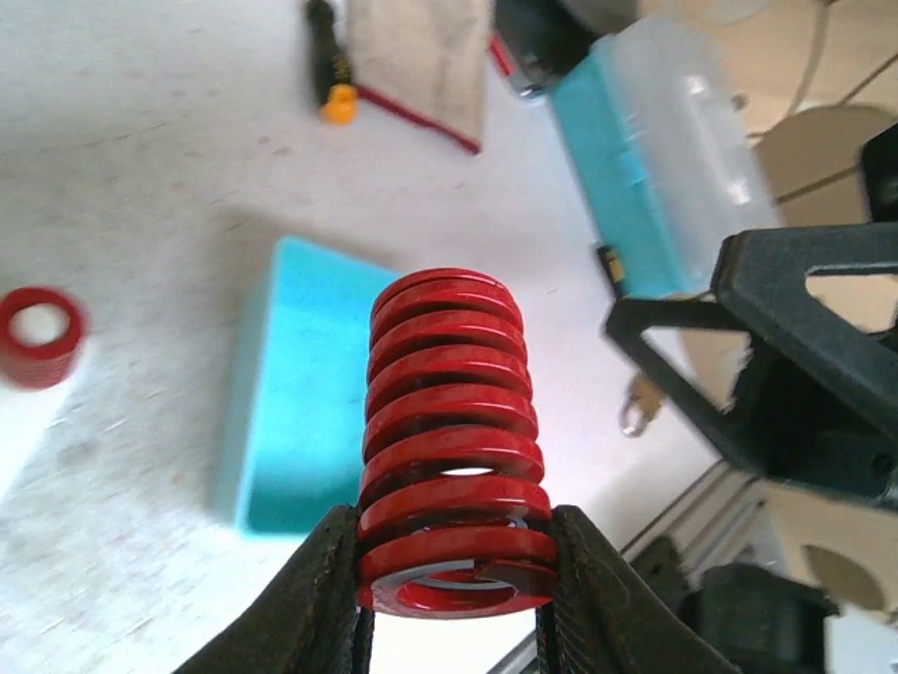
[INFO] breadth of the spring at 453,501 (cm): 2.9
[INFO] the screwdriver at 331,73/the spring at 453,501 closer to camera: spring
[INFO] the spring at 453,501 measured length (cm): 6.2
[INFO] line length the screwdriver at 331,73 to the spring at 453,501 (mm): 379
